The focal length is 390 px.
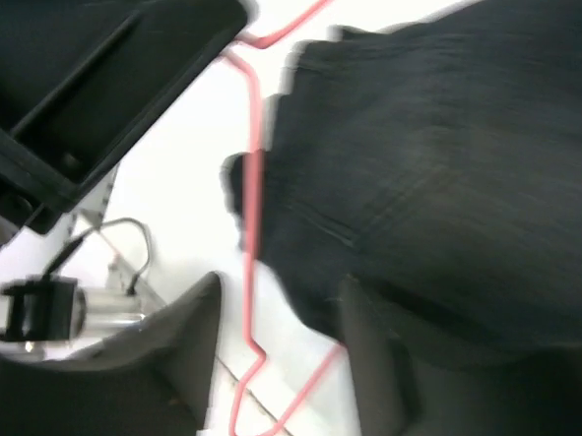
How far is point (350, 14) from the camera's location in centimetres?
38.0

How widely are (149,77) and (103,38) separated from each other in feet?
0.05

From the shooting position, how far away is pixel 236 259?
42.5cm

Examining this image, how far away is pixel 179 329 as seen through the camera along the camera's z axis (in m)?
0.09

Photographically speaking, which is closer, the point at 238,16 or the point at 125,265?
the point at 238,16

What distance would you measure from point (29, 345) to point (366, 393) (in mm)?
417

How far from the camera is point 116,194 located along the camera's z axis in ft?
2.19

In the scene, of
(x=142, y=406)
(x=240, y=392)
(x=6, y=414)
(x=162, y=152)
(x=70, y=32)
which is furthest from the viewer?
(x=162, y=152)

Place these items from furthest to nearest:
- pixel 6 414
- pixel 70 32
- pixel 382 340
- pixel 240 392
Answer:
pixel 240 392 > pixel 70 32 > pixel 382 340 > pixel 6 414

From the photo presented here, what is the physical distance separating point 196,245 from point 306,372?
0.717 feet

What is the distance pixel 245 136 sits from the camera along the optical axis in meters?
0.46

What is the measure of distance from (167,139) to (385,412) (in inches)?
22.10

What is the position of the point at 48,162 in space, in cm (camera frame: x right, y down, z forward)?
(-6.7, -1.5, 10.6)

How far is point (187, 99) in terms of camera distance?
1.838 feet

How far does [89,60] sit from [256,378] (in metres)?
0.34

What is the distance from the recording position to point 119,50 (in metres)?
0.11

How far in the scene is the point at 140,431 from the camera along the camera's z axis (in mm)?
62

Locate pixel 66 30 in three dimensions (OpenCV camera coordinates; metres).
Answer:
(-0.062, -0.052, 0.105)

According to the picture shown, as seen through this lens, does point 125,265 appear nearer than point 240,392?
No

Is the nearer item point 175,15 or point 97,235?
point 175,15

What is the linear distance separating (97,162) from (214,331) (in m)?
0.06

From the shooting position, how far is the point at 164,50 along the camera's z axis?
113mm

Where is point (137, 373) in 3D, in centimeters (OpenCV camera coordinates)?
(-2.4, 2.4, 6.0)
